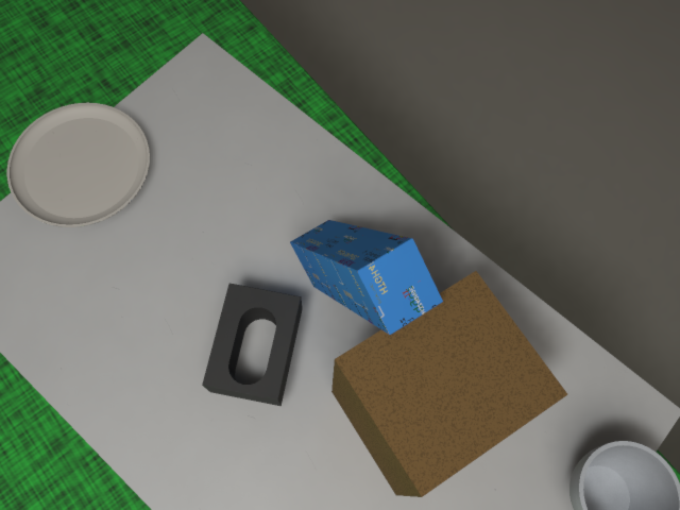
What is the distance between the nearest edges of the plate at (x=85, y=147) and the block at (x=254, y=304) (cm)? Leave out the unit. 13.8
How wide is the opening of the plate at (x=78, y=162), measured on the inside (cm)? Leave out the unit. 13.2
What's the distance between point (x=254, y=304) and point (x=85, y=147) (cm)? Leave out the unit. 25.3
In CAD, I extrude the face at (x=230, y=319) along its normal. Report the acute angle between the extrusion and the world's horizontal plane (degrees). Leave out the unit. 90
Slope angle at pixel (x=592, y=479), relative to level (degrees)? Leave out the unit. 0
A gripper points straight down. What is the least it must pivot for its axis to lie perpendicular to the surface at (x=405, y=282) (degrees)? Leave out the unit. 31
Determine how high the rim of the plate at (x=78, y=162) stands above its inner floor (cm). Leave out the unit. 0.8
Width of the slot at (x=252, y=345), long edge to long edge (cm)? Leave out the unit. 3.2
